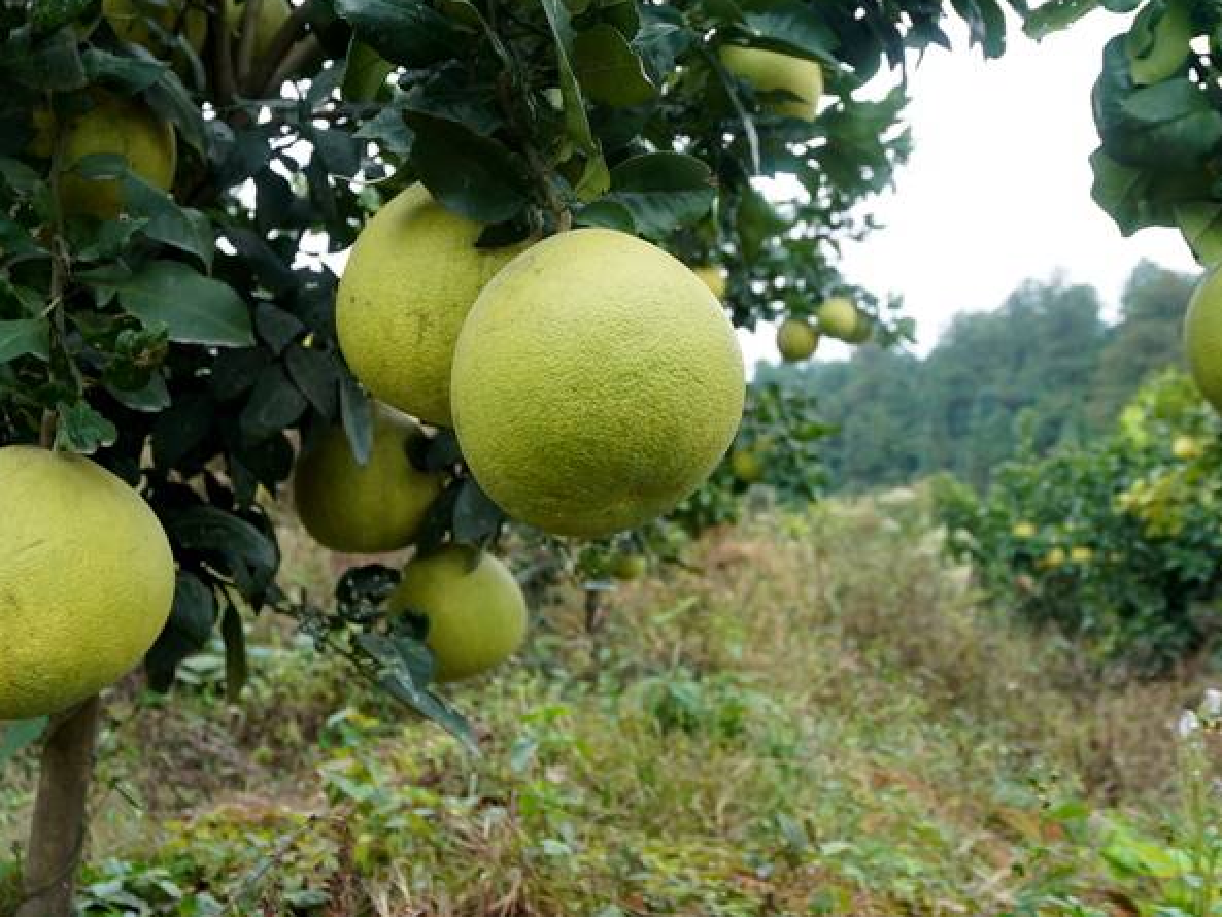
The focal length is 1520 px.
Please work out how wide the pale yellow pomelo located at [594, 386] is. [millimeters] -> 140 mm
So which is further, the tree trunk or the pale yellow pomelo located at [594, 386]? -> the tree trunk
